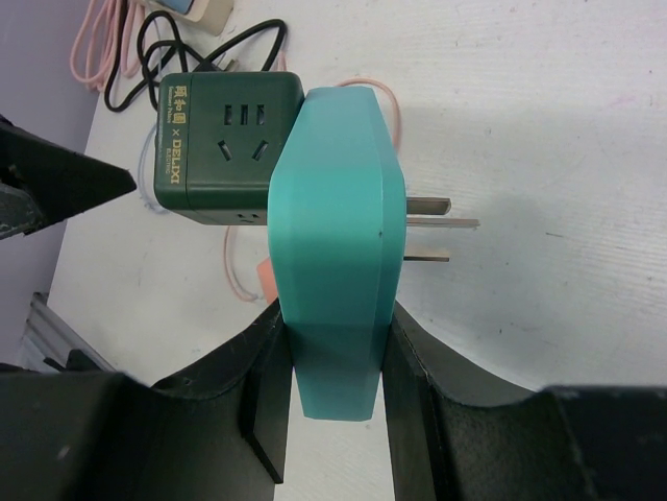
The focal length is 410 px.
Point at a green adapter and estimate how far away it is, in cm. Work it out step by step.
Pixel: (225, 122)
Endpoints: (224, 225), (232, 72)
Apparent size = √((232 − 224)² + (225 − 72)²) = 153 px
Physical size ≈ 6.1 cm
Distance = focal length × physical size ÷ apparent size = 410 × 6.1 ÷ 153 = 16.3 cm
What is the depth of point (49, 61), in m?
0.618
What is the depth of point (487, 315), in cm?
25.8
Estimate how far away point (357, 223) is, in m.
0.093
